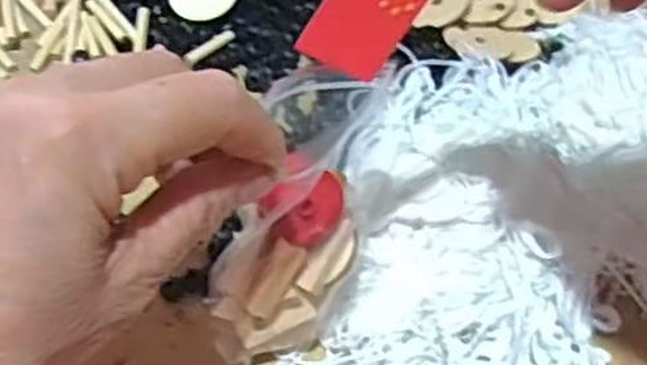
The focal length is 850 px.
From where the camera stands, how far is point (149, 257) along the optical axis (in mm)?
226

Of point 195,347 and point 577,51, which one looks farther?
point 577,51

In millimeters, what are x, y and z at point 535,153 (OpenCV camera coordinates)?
(88, -12, 368)

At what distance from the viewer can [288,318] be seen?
322 millimetres

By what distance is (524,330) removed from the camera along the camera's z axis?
1.131 ft

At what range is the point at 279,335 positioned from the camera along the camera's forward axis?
32.3 centimetres

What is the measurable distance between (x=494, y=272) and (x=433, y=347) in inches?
1.51

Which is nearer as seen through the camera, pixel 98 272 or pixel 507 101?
pixel 98 272

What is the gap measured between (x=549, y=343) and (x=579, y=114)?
0.353 feet

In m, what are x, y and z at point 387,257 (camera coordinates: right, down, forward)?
(0.026, 0.030, 0.349)

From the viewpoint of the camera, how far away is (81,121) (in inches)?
7.86

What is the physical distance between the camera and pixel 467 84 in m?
0.392

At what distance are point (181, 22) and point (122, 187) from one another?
0.232 meters

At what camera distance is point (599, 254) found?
14.11 inches

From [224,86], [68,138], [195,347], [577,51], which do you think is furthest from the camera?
[577,51]

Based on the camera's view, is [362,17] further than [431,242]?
No

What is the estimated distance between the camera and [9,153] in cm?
19.7

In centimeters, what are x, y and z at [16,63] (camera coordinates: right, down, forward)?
(-14.9, -5.8, 39.9)

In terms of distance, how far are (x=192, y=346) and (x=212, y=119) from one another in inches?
5.63

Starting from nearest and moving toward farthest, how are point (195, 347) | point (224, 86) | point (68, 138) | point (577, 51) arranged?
1. point (68, 138)
2. point (224, 86)
3. point (195, 347)
4. point (577, 51)

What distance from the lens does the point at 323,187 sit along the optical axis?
305 mm

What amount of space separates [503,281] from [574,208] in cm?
4.9

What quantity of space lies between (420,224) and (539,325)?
0.061 metres
